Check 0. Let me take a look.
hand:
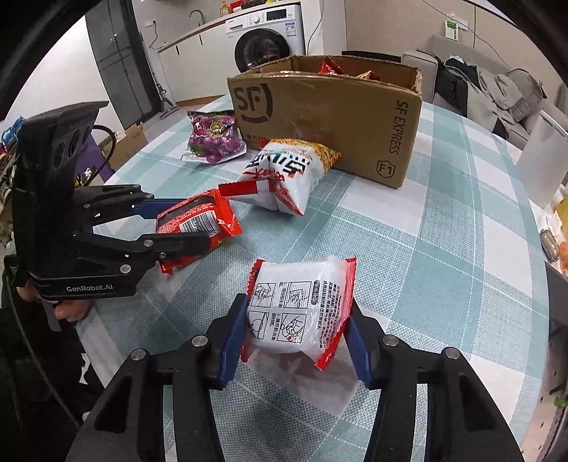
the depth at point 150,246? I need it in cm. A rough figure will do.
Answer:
12
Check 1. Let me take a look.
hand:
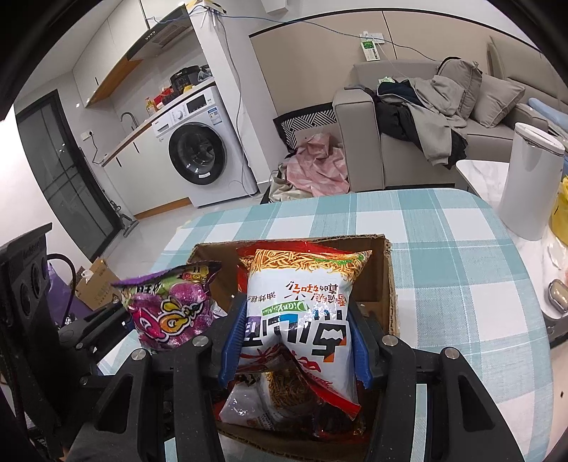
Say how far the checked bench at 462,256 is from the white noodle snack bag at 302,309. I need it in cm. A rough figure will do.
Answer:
26
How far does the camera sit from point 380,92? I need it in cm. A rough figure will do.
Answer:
99
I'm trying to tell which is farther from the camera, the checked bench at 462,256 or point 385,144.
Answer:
point 385,144
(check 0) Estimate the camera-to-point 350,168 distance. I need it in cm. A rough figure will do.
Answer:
21
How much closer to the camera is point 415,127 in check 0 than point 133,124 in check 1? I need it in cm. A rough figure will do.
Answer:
171
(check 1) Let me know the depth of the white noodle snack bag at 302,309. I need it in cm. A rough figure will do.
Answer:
8
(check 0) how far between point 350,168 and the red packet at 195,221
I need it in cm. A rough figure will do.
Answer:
15
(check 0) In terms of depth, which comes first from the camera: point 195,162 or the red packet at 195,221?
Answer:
red packet at 195,221
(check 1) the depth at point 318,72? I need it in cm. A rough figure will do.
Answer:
134
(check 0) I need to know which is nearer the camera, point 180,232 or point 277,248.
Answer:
point 180,232
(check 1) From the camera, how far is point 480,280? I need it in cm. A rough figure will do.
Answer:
19
